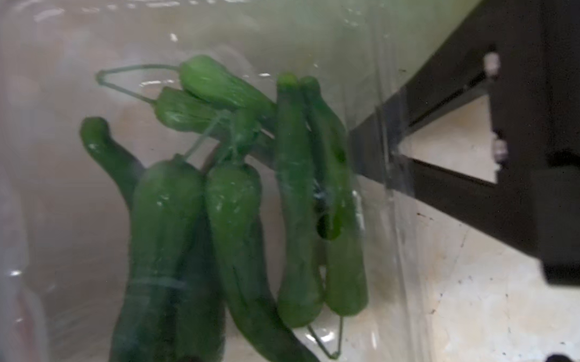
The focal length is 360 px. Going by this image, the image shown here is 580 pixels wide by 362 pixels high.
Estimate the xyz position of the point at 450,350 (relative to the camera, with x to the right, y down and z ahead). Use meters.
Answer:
(0.091, 0.090, 0.192)

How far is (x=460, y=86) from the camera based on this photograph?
9.9cm

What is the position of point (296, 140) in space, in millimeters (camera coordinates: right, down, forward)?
(4, -14, 135)

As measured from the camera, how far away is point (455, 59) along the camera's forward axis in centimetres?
9.6

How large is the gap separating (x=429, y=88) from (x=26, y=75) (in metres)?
0.26

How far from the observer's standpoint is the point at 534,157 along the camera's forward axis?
0.234 ft

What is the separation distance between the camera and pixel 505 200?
0.08 metres

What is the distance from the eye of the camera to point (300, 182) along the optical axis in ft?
0.43

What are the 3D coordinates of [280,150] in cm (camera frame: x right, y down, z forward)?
(-0.2, -1.1, 13.7)

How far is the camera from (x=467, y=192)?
0.307 ft

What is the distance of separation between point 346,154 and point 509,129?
68 millimetres

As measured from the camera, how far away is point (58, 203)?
253 millimetres

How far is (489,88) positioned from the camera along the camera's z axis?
8.3cm

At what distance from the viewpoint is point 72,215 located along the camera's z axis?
250 millimetres

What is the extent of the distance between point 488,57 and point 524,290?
159mm
